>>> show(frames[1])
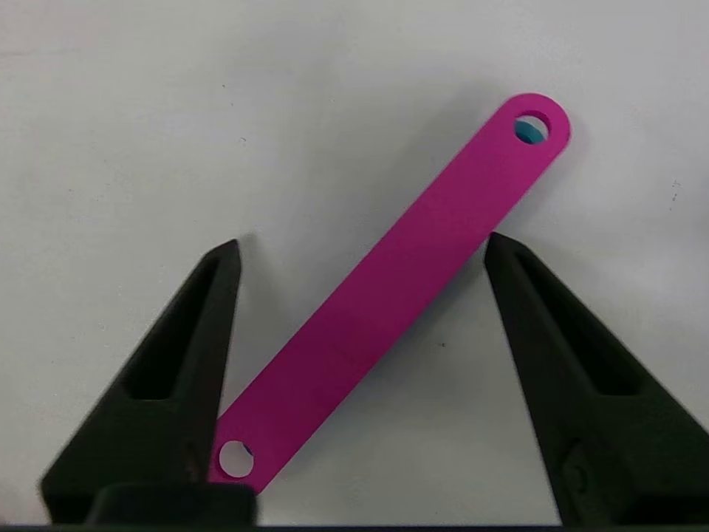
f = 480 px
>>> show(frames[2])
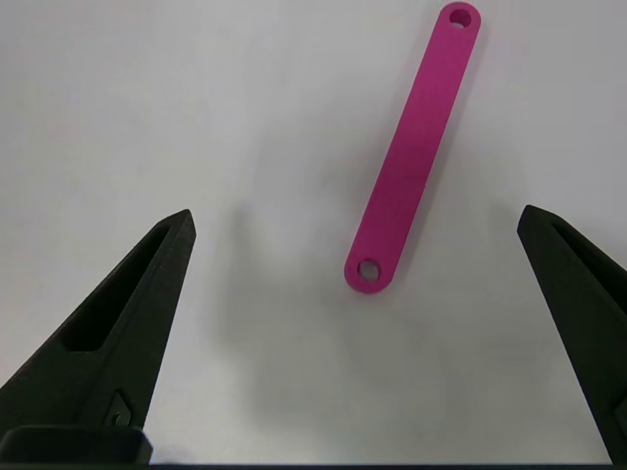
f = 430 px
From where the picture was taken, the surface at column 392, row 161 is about 16.6 centimeters away.
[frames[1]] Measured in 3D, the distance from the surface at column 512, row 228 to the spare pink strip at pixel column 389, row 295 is 4.3 centimeters.
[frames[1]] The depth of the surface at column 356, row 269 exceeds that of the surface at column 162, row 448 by 4.9 centimeters.
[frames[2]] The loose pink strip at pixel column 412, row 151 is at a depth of 16.6 centimeters.
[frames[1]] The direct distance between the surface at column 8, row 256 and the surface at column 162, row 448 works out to 10.1 centimeters.
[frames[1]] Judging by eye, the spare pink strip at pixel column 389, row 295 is 12.0 centimeters from the camera.
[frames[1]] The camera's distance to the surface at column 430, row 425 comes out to 12.8 centimeters.
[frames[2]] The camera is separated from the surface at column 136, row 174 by 17.7 centimeters.
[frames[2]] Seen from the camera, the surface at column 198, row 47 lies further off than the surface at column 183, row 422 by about 3.4 centimeters.
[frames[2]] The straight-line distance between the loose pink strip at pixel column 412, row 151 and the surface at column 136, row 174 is 11.3 centimeters.
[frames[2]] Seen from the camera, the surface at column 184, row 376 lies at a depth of 15.8 centimeters.
